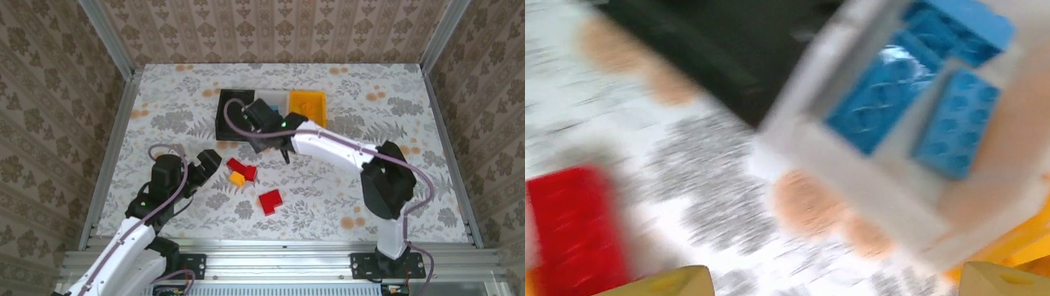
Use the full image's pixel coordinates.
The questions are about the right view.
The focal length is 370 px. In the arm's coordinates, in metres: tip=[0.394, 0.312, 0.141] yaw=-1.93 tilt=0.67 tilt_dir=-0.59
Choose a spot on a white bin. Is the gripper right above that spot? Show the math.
White bin: pixel (854, 183)
Going straight down, the gripper lands at: (794, 247)
Error right in the picture ≈ 0.026 m
Error up in the picture ≈ 0.032 m
Picture right, in the arm's axes = (cos(yaw), sin(yaw)) = (cos(-1.93), sin(-1.93)) = (-0.352, -0.936)
Picture up, in the arm's axes = (-sin(yaw), cos(yaw)) = (0.936, -0.352)
Move = error right × picture right + error up × picture up = 0.026 × (-0.352, -0.936) + 0.032 × (0.936, -0.352) = (0.021, -0.036) m
Target = tip + move = (0.394, 0.312) + (0.021, -0.036) = (0.415, 0.276) m
Distance to move = √(0.021² + (-0.036)²) = 0.042 m
Lined up (within 0.02 m)? 0.042 ≥ 0.02, so no
